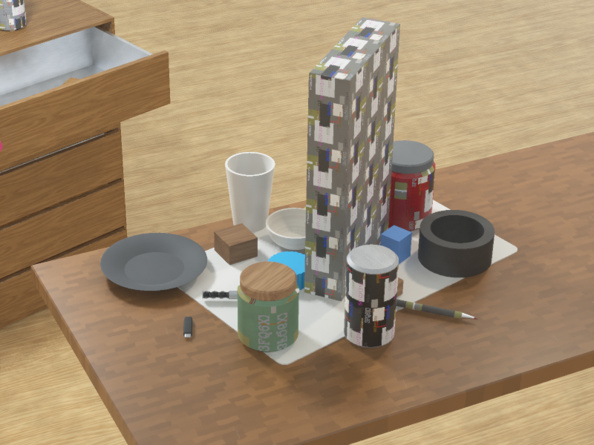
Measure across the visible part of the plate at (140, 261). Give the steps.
Actual span ≈ 14.8 cm
Edge pixels: (100, 261), (206, 261)
Span in the image = 206 − 100 = 106 px
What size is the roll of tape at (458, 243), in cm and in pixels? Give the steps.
Actual span ≈ 10.2 cm
Edge pixels: (419, 240), (492, 247)
Span in the image = √((492 − 419)² + (247 − 240)²) = 73 px
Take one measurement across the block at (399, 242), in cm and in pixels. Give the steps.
Actual span ≈ 4.8 cm
Edge pixels: (387, 230), (410, 253)
Span in the image = √((410 − 387)² + (253 − 230)²) = 33 px
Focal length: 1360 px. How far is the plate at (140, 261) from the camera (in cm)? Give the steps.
Distance = focal length × actual span / span in the image = 1360 × 14.8 / 106 = 189.9 cm
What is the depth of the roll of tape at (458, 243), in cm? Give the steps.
Distance = focal length × actual span / span in the image = 1360 × 10.2 / 73 = 190.0 cm
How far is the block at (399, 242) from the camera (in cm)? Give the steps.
Distance = focal length × actual span / span in the image = 1360 × 4.8 / 33 = 197.8 cm
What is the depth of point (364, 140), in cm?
179.1
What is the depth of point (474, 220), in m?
1.947
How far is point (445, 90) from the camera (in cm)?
405.2
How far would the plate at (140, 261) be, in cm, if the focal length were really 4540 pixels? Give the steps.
Distance = focal length × actual span / span in the image = 4540 × 14.8 / 106 = 633.9 cm
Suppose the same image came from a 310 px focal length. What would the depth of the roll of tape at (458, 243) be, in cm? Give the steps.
Distance = focal length × actual span / span in the image = 310 × 10.2 / 73 = 43.3 cm
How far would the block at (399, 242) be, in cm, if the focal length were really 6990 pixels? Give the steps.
Distance = focal length × actual span / span in the image = 6990 × 4.8 / 33 = 1016.7 cm
